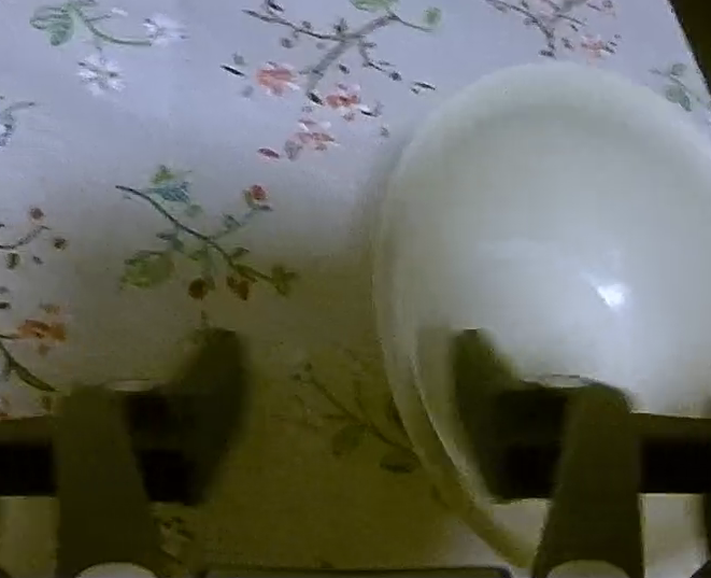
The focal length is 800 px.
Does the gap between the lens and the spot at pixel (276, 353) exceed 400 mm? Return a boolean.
False
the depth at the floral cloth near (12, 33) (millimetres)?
185 mm
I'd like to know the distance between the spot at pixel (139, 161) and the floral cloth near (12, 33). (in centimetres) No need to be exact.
5 cm
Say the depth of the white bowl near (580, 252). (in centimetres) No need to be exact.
20 cm
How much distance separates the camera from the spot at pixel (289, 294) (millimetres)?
184 mm
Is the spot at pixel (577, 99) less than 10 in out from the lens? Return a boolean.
True
